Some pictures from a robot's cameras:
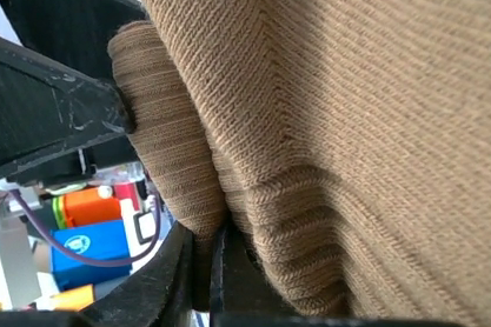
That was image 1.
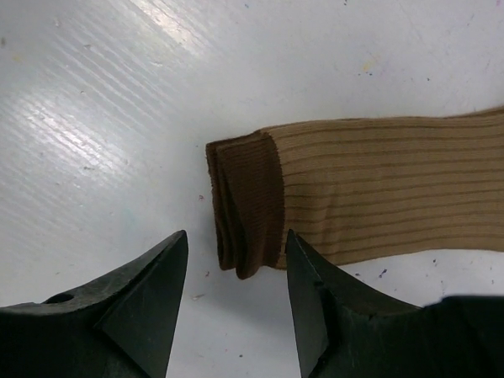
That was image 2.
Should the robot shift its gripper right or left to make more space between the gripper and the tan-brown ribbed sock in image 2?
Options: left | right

left

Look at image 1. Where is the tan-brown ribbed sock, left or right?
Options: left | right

left

